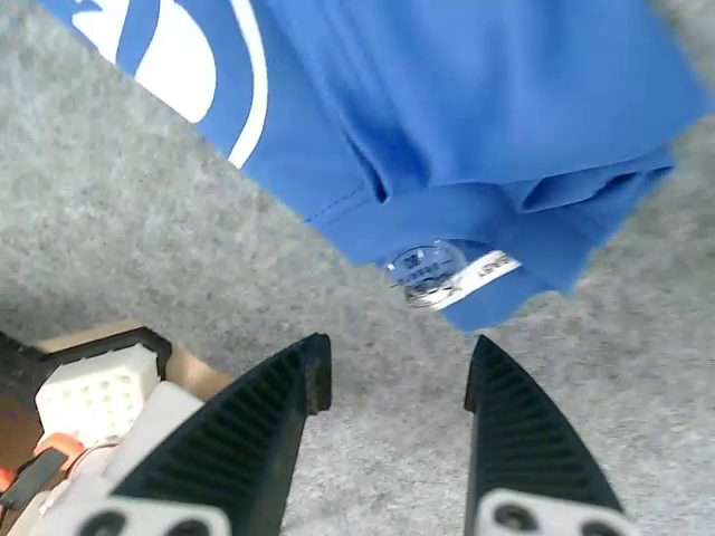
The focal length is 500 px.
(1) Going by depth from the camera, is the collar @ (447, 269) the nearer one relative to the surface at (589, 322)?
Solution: Yes
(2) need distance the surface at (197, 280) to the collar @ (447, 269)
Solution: Around 10.2 centimetres.
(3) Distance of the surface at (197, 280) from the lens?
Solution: Roughly 20.4 centimetres from the viewpoint.
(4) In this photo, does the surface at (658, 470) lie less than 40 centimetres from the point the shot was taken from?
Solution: Yes
